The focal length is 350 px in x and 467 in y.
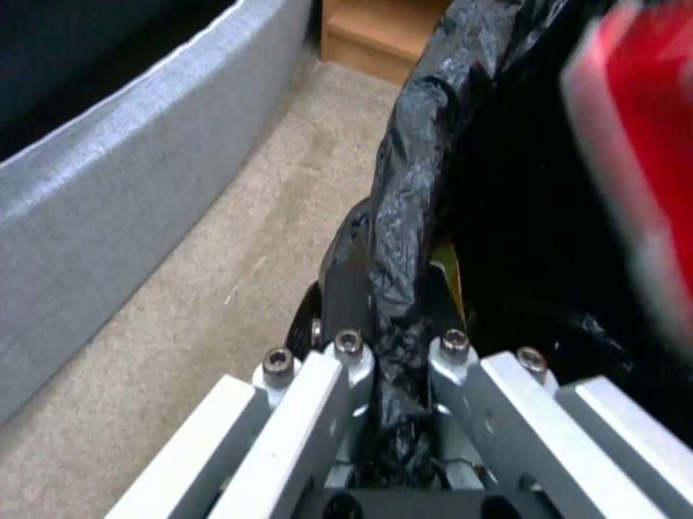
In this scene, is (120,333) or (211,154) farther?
(211,154)

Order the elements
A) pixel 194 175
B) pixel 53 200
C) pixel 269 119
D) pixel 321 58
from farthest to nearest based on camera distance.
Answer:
pixel 321 58, pixel 269 119, pixel 194 175, pixel 53 200

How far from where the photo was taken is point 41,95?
316 mm

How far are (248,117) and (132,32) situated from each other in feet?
0.654

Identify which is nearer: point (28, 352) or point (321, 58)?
point (28, 352)

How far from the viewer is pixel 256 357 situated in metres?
0.445

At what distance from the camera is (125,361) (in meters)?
0.425

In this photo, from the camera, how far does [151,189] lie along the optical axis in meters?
0.421

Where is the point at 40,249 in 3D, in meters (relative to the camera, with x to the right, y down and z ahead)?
(-0.290, -0.007, 0.331)

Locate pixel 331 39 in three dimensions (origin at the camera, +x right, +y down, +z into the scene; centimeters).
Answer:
(-3.2, -36.5, 77.8)

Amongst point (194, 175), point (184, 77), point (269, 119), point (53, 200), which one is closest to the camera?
point (53, 200)

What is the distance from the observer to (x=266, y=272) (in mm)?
510

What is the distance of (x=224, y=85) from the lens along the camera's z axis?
1.546 feet

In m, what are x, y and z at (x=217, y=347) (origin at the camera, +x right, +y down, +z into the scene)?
(-0.163, 0.084, 0.447)

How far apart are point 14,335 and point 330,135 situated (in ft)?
1.649

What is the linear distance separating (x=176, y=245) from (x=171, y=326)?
0.098 m

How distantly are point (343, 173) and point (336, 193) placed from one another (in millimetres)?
42

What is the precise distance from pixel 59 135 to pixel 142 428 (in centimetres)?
24.3

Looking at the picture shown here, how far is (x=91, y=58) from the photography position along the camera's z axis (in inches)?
13.52

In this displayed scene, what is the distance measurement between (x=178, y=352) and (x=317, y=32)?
649 mm

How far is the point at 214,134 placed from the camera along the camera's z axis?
0.491m

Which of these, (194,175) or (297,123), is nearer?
(194,175)

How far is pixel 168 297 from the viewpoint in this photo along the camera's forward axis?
0.473 meters
